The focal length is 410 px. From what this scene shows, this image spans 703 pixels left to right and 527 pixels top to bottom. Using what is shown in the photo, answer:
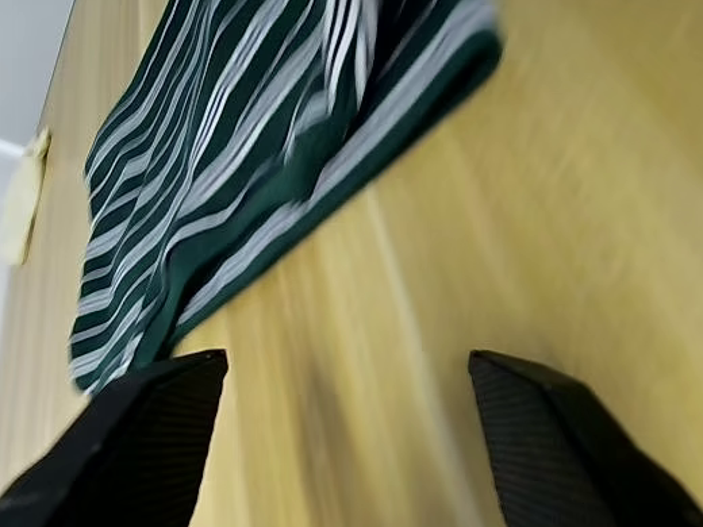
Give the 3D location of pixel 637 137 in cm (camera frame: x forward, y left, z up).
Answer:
(9.9, -6.5, 2.8)

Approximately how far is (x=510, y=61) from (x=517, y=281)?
0.210 ft

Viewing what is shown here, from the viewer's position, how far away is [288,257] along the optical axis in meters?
0.17

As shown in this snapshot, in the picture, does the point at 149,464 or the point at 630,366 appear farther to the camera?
the point at 630,366

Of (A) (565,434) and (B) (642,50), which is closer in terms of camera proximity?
(A) (565,434)

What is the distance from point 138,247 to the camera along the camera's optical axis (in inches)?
10.59

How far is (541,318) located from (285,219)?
106mm

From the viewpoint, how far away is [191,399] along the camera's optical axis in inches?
3.09

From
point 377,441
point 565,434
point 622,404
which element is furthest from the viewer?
point 377,441

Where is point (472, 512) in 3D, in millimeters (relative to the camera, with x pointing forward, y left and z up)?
(98, -31, -63)

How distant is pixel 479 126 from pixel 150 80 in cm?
29.1

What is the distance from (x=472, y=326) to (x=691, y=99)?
6.9cm

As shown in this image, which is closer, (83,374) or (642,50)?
(642,50)

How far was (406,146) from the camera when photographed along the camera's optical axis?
0.14 metres

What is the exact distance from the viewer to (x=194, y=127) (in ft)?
0.78

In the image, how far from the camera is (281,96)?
0.598ft

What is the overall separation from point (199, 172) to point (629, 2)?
181mm

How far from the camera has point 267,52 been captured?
201 mm

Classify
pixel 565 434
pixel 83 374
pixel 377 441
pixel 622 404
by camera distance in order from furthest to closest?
pixel 83 374
pixel 377 441
pixel 622 404
pixel 565 434

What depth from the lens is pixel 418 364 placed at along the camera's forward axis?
0.12 metres

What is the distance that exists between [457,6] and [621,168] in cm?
7.3

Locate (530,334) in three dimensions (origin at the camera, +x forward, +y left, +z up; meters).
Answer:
(0.103, -0.045, -0.018)

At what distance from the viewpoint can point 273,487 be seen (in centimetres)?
14.6
